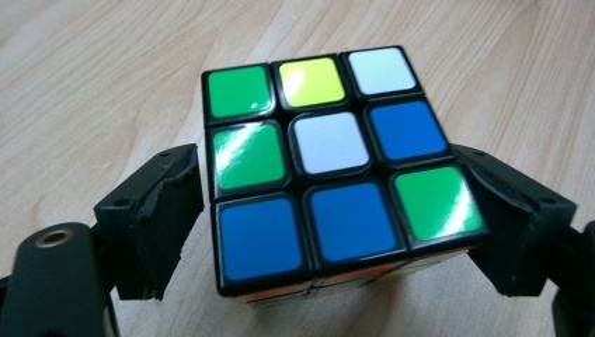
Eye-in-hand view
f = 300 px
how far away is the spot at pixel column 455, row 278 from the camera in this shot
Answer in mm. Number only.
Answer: 108
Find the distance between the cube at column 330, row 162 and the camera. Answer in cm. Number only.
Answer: 7.0
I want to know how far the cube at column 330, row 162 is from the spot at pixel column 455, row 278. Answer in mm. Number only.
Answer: 75
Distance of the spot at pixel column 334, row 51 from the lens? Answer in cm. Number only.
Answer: 15.9
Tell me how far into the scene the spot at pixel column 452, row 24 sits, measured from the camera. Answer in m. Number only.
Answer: 0.170
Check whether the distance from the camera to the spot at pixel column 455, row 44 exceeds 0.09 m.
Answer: yes
